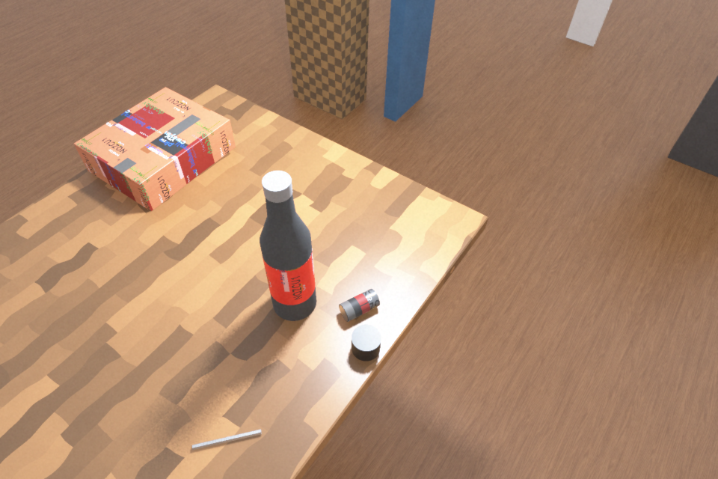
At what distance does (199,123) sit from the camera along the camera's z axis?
0.86 m

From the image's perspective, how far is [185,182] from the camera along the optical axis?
33.29 inches

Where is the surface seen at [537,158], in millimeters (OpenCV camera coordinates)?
(769, -350, 2232)

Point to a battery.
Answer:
(359,304)

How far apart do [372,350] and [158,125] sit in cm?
52.2

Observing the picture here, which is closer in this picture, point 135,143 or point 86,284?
point 86,284

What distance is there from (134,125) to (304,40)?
4.920ft

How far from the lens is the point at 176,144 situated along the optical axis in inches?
32.40

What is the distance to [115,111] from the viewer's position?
239.4 cm

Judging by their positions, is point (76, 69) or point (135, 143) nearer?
point (135, 143)

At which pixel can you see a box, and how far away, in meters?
[156, 147], 0.819 meters

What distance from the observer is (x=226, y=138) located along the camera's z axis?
0.88 metres

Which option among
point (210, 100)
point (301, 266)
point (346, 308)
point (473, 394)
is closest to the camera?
point (301, 266)

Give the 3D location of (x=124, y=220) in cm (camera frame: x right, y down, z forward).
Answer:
(-36.3, -2.9, 80.1)

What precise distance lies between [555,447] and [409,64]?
156.7 centimetres

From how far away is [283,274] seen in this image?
610 mm

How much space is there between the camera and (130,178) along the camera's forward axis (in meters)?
0.77

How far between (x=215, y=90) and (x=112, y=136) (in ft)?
0.82

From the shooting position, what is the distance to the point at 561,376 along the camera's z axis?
1599 mm
